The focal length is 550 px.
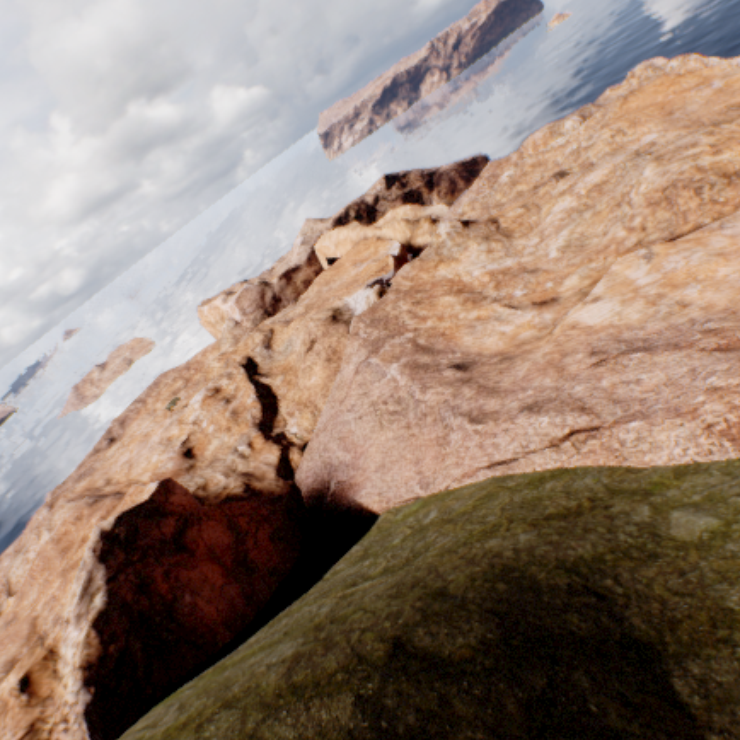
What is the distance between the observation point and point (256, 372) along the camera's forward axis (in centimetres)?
5012

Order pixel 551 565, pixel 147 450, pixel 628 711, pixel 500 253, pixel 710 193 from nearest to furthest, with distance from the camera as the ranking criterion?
pixel 628 711, pixel 551 565, pixel 710 193, pixel 500 253, pixel 147 450

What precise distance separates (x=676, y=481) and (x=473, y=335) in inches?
641

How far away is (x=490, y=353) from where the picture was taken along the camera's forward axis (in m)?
29.5

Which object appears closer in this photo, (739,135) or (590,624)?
(590,624)

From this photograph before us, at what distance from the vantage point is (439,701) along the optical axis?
31.0 feet

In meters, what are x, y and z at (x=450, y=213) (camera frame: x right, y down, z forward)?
(9.45, -18.63, 66.34)

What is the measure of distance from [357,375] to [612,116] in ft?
98.3

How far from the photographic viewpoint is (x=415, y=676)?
399 inches

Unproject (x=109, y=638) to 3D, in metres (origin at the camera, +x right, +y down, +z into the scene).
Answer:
(-8.03, 8.27, 16.17)

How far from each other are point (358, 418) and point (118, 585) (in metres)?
17.3

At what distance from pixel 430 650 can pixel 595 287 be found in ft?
70.8

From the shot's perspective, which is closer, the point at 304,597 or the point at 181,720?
the point at 181,720

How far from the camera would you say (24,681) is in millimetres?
15725

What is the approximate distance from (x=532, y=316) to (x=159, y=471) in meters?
30.3

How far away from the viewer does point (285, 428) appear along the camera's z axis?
41.1 metres

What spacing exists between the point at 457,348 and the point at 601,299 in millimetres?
7848

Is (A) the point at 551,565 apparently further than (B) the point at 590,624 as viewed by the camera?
Yes

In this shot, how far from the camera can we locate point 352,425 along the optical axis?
33606 mm

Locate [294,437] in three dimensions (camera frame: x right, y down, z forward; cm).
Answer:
(-569, 497, 3975)

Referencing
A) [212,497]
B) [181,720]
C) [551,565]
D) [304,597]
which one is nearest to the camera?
[181,720]

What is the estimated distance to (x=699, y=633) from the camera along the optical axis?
11.1 meters

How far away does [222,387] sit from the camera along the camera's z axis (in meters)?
49.3
